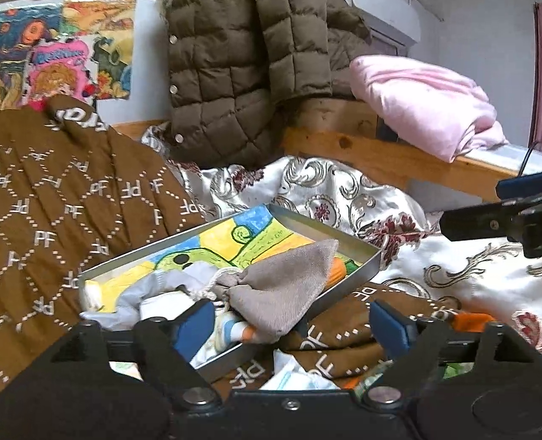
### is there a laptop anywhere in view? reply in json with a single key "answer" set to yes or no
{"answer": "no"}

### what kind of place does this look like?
a bedroom, on a messy bed

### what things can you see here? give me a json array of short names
["brown patterned cloth", "white patterned cloth", "grey bin with fabric items in it", "dark quilted puffy item", "folded pink cloth", "colorful picture on the wall", "black gripper with blue pads"]

### Distance, the point seen at 208,289 to the grey cloth pouch seen at 284,287, in meters? A rough figure will do. Reply in plain English.
The Euclidean distance from the point seen at 208,289 to the grey cloth pouch seen at 284,287 measures 0.08 m.

